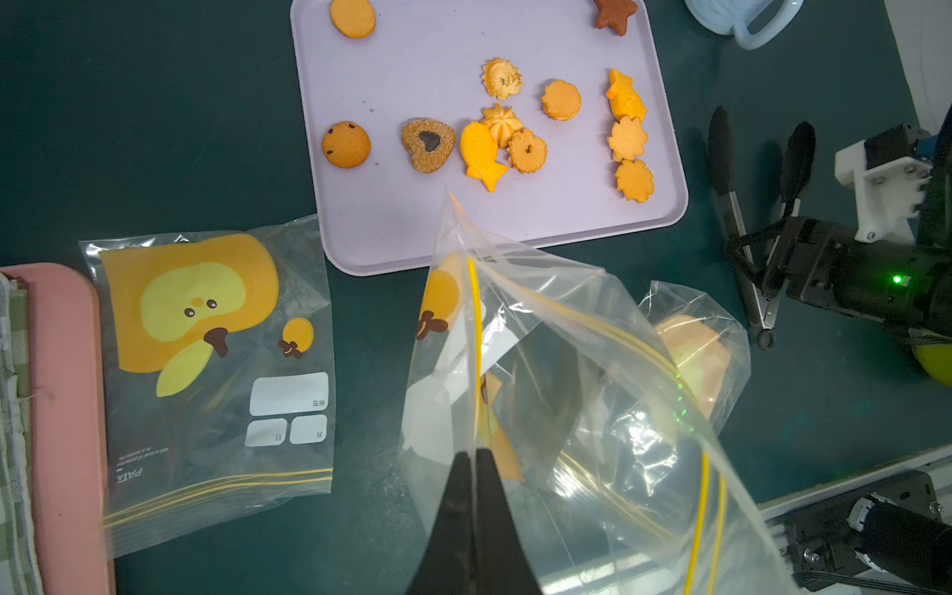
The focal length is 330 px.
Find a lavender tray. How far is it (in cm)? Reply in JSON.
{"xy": [412, 216], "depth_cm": 31.8}
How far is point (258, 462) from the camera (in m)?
0.27
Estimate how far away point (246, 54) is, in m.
0.31
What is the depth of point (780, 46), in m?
0.42
